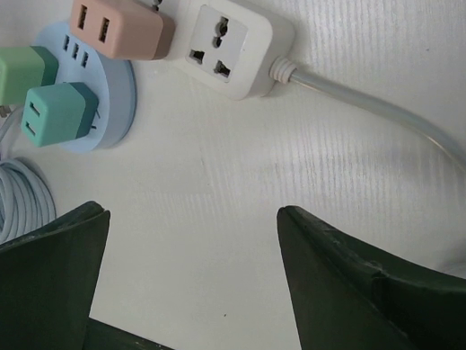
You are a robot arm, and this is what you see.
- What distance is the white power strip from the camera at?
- roughly 197 millimeters
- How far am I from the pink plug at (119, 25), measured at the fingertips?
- roughly 101 millimeters
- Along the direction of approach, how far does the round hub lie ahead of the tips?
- roughly 129 millimeters
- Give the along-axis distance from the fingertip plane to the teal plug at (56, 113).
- roughly 105 millimeters
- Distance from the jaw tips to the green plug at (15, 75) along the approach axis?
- roughly 140 millimeters
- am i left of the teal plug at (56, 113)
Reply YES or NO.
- NO
